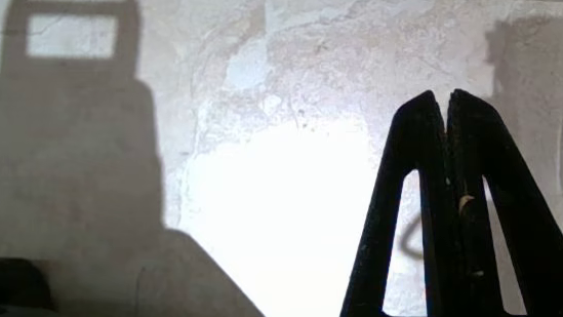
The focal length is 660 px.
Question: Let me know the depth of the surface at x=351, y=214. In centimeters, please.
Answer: 56.1 centimeters

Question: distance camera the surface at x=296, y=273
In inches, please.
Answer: 22.2 inches

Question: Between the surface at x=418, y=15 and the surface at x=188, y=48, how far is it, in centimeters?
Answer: 19.6 centimeters

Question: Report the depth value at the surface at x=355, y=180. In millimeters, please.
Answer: 553 millimeters

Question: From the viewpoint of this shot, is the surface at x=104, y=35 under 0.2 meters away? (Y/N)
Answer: N

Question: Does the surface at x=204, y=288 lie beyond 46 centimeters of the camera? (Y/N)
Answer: Y

